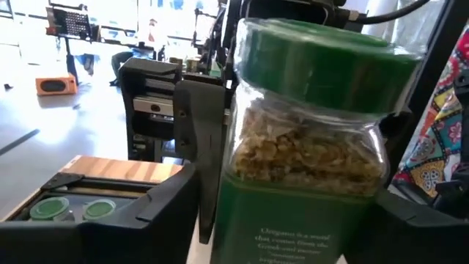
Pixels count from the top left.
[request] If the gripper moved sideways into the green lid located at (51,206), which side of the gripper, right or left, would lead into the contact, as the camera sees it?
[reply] left
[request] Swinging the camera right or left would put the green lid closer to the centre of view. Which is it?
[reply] left
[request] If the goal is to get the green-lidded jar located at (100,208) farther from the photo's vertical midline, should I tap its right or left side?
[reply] right
